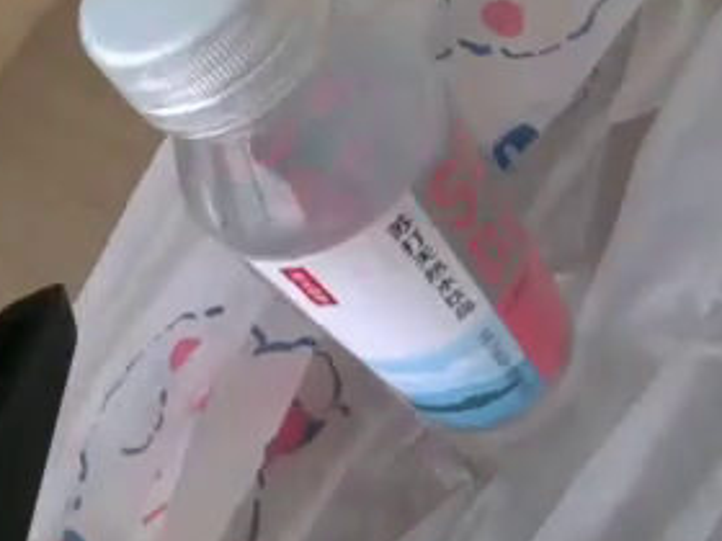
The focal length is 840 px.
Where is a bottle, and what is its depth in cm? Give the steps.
Location: (336, 166)
Edge pixels: (245, 256), (433, 65)
Size in the image = sqrt((433 - 245)**2 + (256 - 65)**2) = 268 px
Actual size ~ 5.1 cm
Depth = focal length * actual size / size in the image = 840 * 5.1 / 268 = 16.0 cm
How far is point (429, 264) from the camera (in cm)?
17.3
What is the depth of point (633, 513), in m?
0.25
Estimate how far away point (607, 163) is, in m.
0.29
